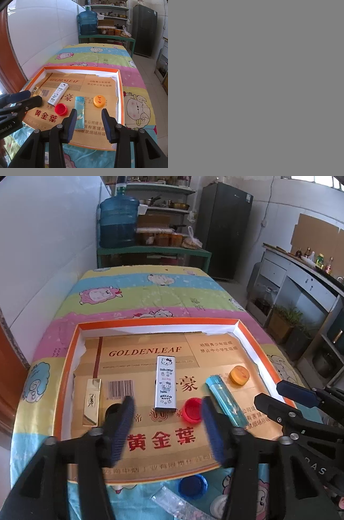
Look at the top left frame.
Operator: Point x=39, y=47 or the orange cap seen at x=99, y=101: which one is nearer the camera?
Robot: The orange cap seen at x=99, y=101.
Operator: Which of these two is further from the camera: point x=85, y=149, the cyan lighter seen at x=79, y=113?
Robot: The cyan lighter seen at x=79, y=113.
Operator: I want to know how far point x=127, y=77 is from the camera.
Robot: About 0.260 m.
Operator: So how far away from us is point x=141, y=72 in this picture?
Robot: About 1.107 m.
